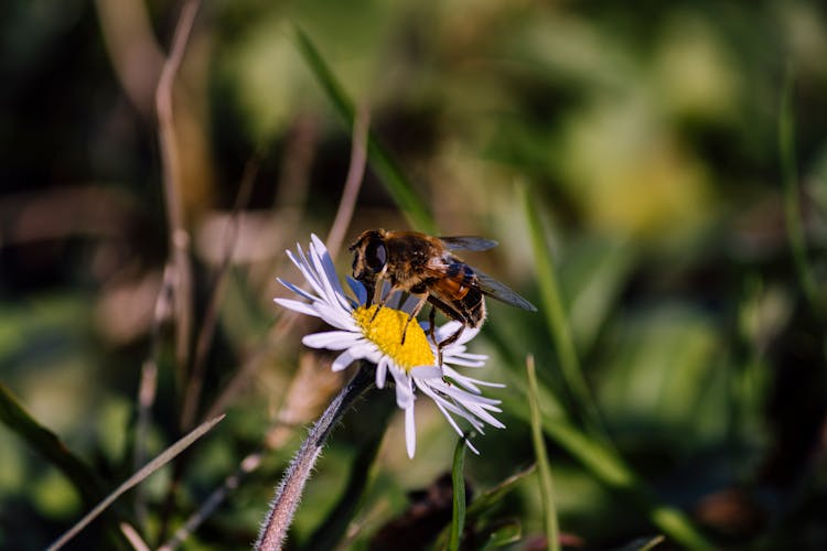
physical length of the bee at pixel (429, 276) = 1.3 cm.
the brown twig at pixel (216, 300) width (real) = 0.1 cm.
